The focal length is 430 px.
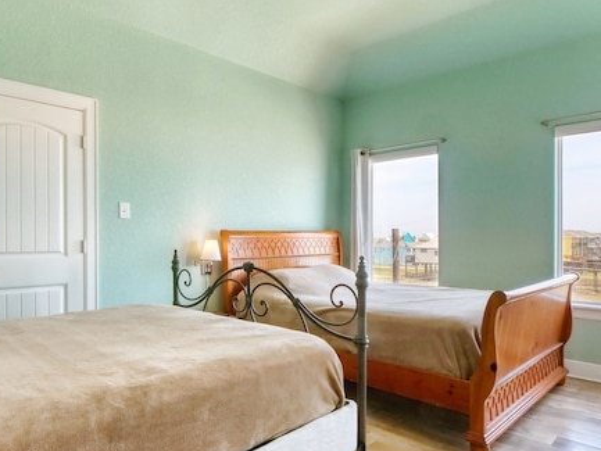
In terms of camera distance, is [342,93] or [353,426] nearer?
[353,426]

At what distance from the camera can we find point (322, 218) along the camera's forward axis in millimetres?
5063

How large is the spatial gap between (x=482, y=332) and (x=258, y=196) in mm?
2605

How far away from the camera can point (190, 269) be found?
3727mm

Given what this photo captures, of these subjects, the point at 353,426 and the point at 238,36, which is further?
the point at 238,36

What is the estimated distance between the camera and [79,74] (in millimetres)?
3065

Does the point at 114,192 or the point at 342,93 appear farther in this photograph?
the point at 342,93

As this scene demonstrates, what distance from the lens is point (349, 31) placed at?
4.21 m

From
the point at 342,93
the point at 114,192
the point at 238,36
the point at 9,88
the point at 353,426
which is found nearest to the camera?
the point at 353,426

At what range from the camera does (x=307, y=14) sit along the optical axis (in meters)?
3.86

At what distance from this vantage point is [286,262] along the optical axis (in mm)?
4353

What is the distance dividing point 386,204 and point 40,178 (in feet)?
11.4

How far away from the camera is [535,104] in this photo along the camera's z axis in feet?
12.9

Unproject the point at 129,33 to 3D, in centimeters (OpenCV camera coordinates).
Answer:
(-130, -145, 332)

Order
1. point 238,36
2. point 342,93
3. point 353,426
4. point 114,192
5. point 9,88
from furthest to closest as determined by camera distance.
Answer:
1. point 342,93
2. point 238,36
3. point 114,192
4. point 9,88
5. point 353,426

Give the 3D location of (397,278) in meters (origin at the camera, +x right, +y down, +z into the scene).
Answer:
(1.09, 0.60, 4.86)

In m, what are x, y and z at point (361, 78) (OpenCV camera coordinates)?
(0.68, -1.64, 4.92)

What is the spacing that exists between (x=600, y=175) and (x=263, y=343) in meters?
3.44

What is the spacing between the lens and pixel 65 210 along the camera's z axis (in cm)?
298

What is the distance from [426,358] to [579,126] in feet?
8.41

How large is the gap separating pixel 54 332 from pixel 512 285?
3.70m

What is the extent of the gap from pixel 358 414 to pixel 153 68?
2997mm

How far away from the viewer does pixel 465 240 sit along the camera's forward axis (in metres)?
4.27
